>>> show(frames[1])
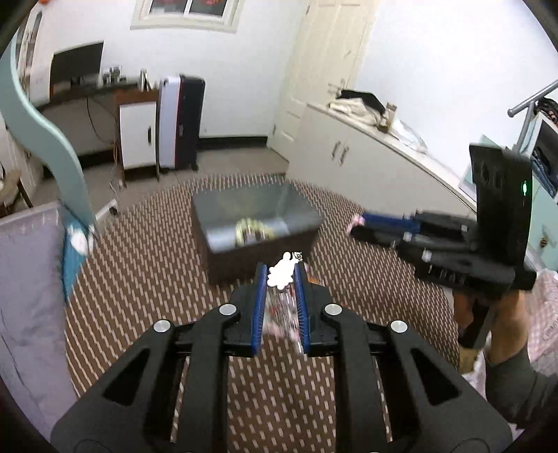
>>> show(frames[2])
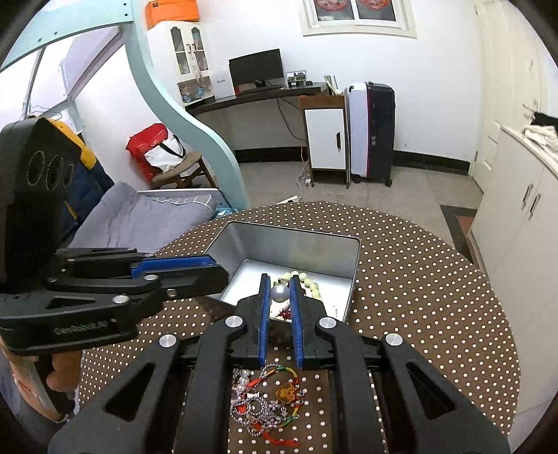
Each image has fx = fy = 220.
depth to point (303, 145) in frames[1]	5 ft
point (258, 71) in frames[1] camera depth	6 ft
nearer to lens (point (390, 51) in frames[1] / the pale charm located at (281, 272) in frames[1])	The pale charm located at (281, 272) in frames[1]
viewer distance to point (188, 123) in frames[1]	5 ft
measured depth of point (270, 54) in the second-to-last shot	6 ft
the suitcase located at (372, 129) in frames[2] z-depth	4 ft
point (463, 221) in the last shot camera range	4 ft
